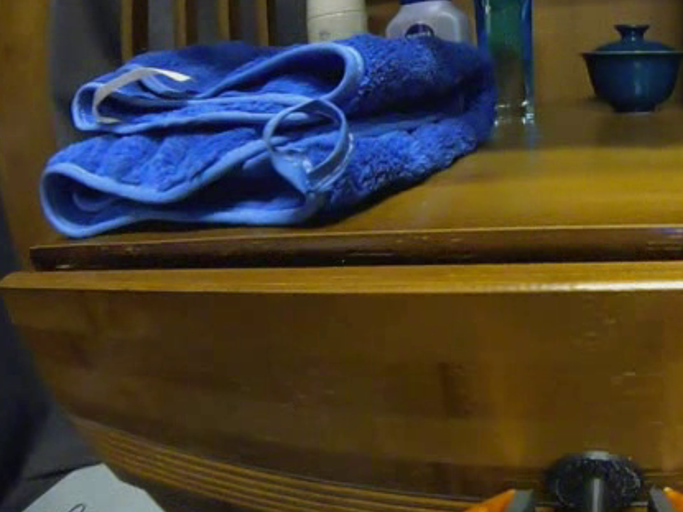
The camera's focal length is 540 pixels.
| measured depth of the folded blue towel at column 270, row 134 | 17.1 cm |
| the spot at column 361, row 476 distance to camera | 16.4 cm |
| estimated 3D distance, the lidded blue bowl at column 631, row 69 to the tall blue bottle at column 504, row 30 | 8.8 cm |
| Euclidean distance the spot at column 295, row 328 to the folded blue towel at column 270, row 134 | 7.0 cm |
